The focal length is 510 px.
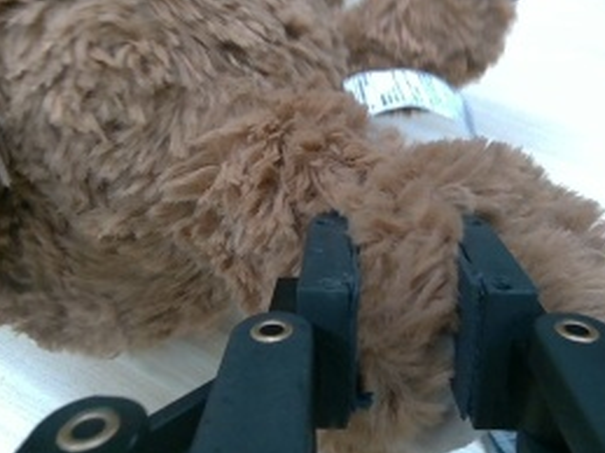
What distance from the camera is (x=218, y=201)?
4.22 inches

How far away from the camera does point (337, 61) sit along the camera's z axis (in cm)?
15.2

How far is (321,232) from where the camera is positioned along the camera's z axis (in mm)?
92

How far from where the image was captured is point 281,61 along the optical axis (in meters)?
0.139

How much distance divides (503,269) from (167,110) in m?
0.082

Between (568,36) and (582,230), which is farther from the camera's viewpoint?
(568,36)

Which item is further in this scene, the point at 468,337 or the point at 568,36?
the point at 568,36

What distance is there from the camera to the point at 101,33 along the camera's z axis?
0.365 feet

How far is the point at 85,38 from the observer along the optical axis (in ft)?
0.360

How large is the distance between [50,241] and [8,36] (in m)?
0.053

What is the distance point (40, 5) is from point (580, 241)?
122 millimetres

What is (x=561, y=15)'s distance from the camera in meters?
0.310

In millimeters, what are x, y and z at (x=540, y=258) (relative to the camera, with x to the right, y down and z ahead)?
(44, 6, 90)

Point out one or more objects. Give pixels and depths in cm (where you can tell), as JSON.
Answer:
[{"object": "bear", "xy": [145, 113], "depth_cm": 11.5}, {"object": "white sewn label", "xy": [398, 89]}]

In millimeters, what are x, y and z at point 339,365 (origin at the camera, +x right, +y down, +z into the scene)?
(6, 21, 75)

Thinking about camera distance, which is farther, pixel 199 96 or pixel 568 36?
pixel 568 36

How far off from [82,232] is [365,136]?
0.074 metres

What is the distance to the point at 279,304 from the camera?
0.081 metres
